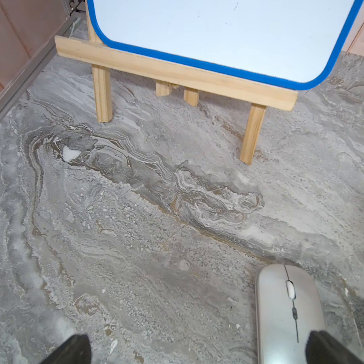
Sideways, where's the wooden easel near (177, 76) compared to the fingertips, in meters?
Left by 0.018 meters.
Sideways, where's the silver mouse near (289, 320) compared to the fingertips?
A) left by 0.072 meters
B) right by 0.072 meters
B
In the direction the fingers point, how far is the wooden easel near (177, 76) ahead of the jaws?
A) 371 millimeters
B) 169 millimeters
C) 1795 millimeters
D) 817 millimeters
B
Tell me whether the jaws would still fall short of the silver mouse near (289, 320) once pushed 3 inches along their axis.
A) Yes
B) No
B
